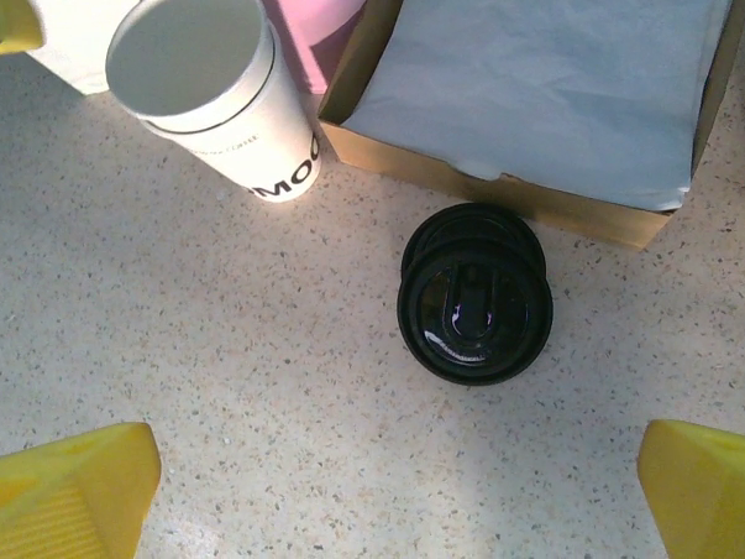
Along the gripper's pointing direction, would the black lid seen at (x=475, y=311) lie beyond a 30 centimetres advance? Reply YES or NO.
NO
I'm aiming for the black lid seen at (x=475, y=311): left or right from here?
In this image, the black lid seen at (x=475, y=311) sits on the gripper's right.
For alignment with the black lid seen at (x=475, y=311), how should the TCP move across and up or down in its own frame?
In the gripper frame, pointing the fingers straight at the black lid seen at (x=475, y=311) calls for a shift of 4.5 centimetres right and 6.8 centimetres down.
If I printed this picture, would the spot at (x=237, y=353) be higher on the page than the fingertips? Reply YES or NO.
YES.
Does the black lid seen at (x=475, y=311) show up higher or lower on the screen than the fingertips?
In the photo, the black lid seen at (x=475, y=311) appears higher than the fingertips.
